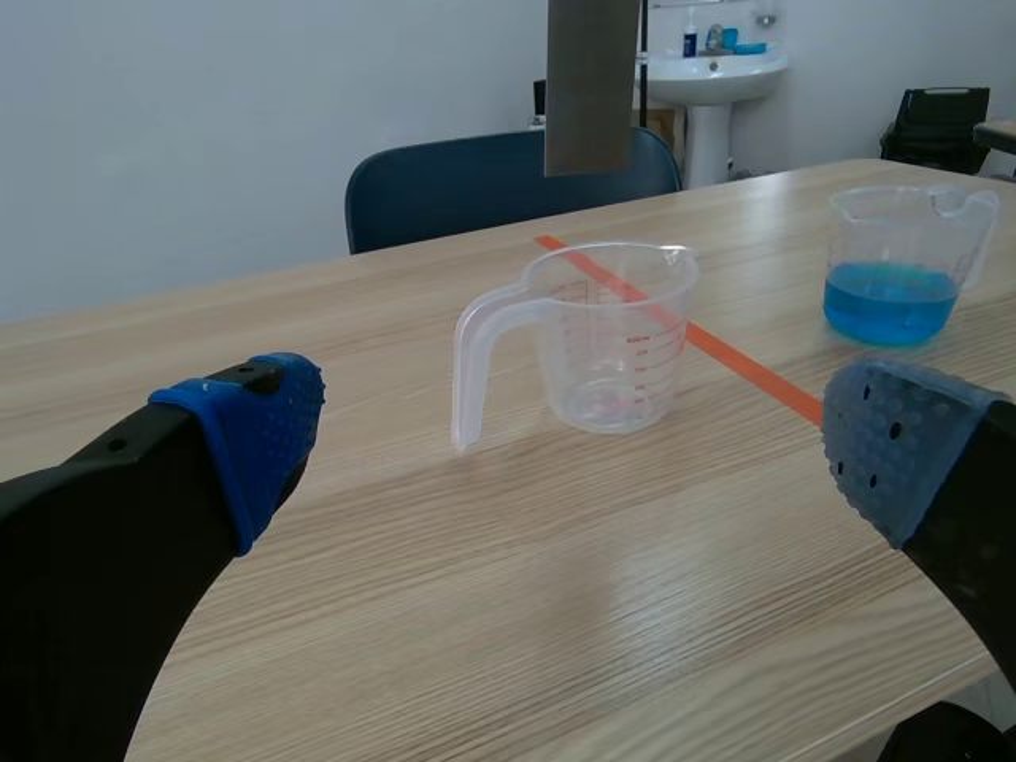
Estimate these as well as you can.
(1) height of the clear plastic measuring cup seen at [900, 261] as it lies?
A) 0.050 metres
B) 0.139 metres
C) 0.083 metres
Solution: C) 0.083 metres
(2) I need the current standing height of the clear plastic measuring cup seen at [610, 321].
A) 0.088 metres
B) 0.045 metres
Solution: A) 0.088 metres
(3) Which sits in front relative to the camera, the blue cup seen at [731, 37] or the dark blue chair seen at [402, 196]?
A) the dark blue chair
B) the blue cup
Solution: A) the dark blue chair
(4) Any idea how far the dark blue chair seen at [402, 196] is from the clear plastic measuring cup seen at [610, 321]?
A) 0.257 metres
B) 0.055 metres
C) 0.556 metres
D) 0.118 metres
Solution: C) 0.556 metres
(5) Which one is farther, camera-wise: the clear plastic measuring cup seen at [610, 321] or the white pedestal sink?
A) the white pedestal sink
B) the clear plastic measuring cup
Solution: A) the white pedestal sink
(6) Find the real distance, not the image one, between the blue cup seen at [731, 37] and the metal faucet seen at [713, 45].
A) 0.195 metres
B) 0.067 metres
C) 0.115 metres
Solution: B) 0.067 metres
